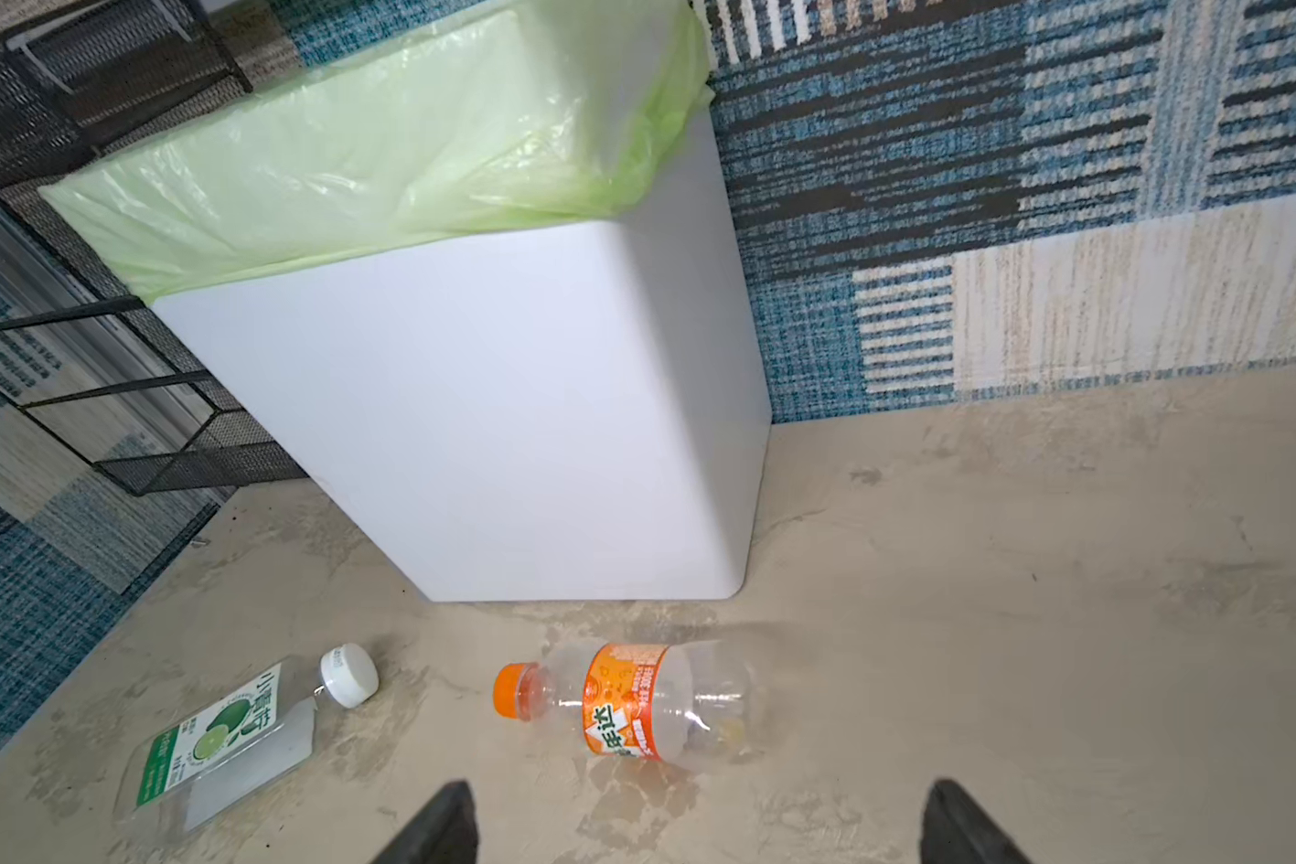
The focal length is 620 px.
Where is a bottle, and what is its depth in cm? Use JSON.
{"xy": [238, 743], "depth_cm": 40.0}
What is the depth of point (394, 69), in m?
0.220
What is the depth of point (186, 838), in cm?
41.1
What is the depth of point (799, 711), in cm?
34.9
